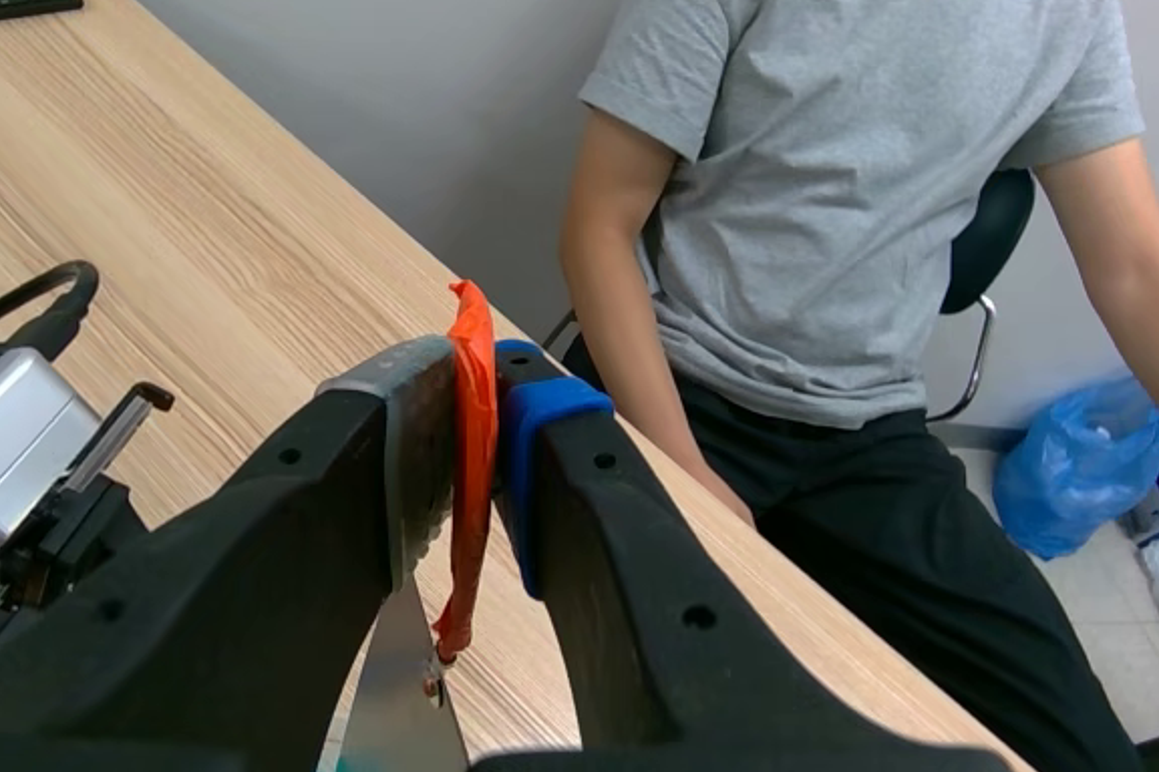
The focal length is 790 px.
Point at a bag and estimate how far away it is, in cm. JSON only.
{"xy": [1087, 461], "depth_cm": 156.0}
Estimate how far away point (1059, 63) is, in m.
0.712
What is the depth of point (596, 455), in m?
0.092
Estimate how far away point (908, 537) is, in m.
0.748
